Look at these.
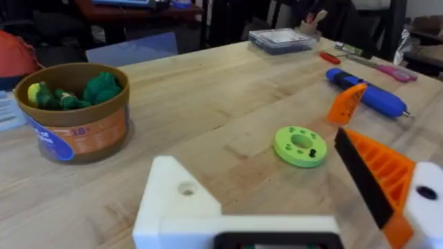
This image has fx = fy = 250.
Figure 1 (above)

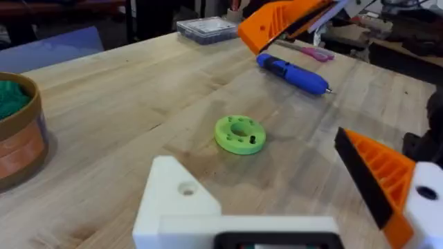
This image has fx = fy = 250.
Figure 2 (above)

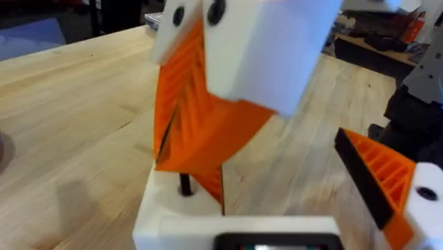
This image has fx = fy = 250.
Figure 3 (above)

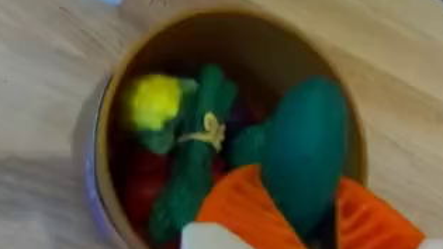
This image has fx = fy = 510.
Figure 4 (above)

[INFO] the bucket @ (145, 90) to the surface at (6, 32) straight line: 13.0 cm
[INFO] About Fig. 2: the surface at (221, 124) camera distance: 44.1 cm
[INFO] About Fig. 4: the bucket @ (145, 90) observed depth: 22.3 cm
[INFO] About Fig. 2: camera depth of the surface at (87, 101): 47.1 cm
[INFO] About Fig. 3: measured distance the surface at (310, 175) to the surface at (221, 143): 33.2 cm
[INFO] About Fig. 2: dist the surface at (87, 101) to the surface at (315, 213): 43.1 cm
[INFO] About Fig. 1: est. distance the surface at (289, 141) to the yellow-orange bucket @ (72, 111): 32.3 cm
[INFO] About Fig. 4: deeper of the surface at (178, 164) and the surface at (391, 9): The surface at (391, 9)
